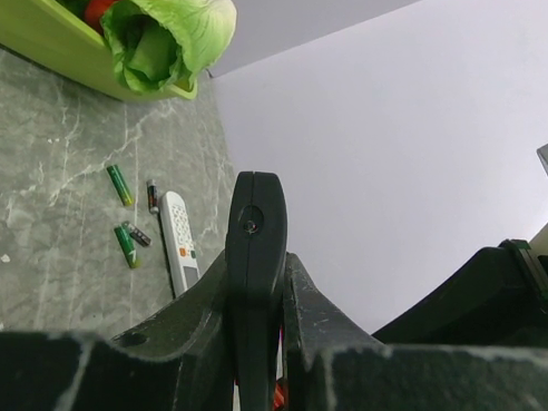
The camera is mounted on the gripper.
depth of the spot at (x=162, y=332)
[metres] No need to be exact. I'd estimate 0.08 m.
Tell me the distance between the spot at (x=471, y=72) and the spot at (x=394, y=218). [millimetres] Somewhere around 327 mm.
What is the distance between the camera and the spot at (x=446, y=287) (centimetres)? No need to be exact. About 18 cm.
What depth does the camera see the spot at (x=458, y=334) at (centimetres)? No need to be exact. Somewhere near 17 cm.
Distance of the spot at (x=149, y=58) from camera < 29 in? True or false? True.
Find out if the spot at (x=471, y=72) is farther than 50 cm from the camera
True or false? True.
